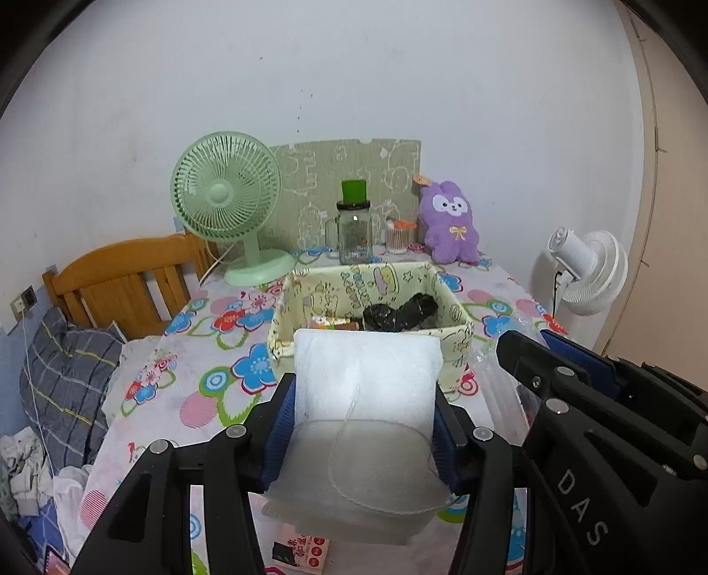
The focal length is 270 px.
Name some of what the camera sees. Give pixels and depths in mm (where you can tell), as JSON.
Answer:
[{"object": "green desk fan", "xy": [228, 203], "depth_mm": 413}, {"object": "wooden headboard", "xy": [119, 283]}, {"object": "grey plaid pillow", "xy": [67, 381]}, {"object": "plain white wall", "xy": [354, 79], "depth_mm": 482}]

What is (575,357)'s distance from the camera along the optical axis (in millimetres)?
94

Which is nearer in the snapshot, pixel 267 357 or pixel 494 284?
pixel 267 357

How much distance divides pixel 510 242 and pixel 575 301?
280 millimetres

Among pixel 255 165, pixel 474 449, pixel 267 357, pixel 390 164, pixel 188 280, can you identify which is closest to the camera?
pixel 474 449

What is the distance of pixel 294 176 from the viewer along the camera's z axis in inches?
23.98

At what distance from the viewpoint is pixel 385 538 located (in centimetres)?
7.3

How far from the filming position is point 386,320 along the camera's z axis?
13.67 inches

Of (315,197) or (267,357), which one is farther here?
(315,197)

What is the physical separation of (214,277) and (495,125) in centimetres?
85.0

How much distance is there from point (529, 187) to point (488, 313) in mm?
537

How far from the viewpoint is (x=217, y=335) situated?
40.7 centimetres

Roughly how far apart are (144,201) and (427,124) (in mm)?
810

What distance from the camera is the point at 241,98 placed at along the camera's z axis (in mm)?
474

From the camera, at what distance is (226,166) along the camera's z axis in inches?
14.92

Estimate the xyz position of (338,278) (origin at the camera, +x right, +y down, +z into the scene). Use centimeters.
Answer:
(-2.4, -4.1, 36.3)

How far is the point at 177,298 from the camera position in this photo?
0.712 metres

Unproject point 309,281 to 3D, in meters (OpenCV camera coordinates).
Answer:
(-0.063, -0.037, 0.362)
